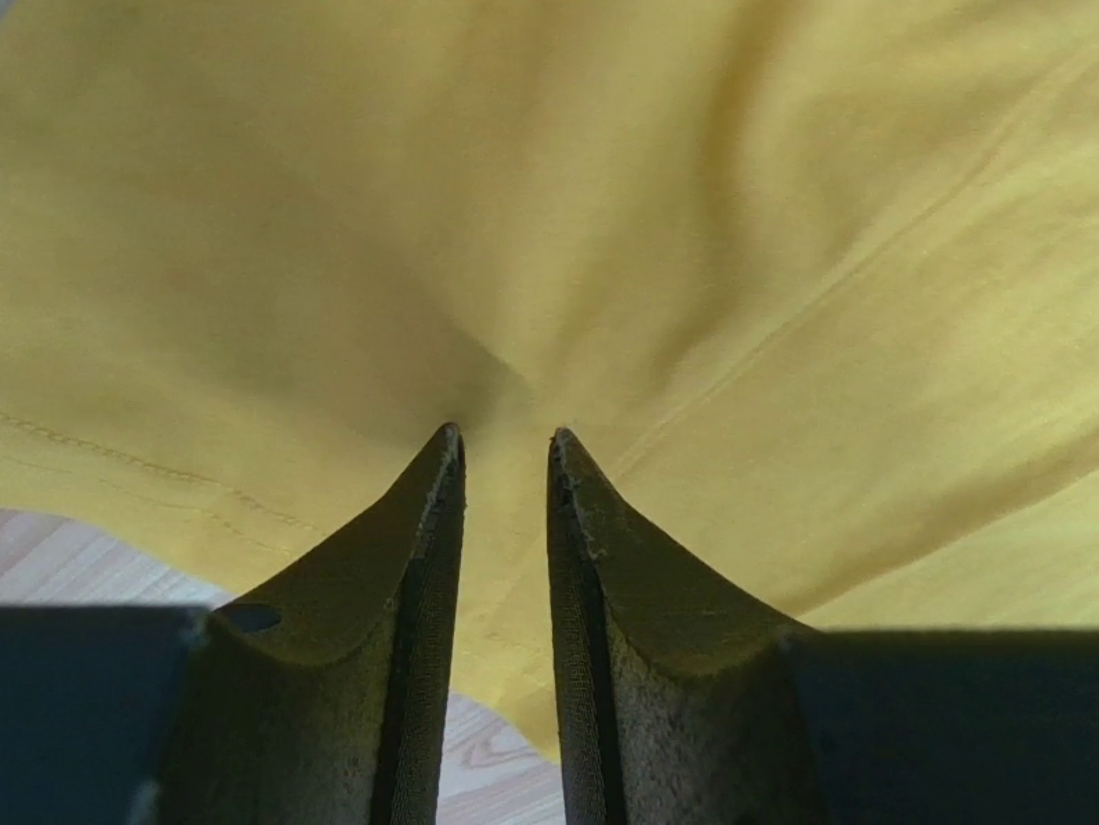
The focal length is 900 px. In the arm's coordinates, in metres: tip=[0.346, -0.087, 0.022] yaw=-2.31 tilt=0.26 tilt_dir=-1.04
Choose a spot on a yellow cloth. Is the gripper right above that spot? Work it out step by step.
Yellow cloth: at (802, 155)
Going straight down, the gripper lands at: (499, 393)
Offset right in the image: about 0.046 m
Offset up in the image: about 0.045 m
Image right, in the arm's axes = (cos(yaw), sin(yaw)) = (cos(-2.31), sin(-2.31)) = (-0.674, -0.739)
Image up, in the arm's axes = (-sin(yaw), cos(yaw)) = (0.739, -0.674)
Move = offset right * image right + offset up * image up = 0.046 * (-0.674, -0.739) + 0.045 * (0.739, -0.674) = (0.002, -0.064) m
Goal = tip + move = (0.346, -0.087) + (0.002, -0.064) = (0.348, -0.151) m
Length of the move = sqrt(0.002^2 + (-0.064)^2) = 0.064 m
Lined up (within 0.02 m)? 0.064 >= 0.02, so no
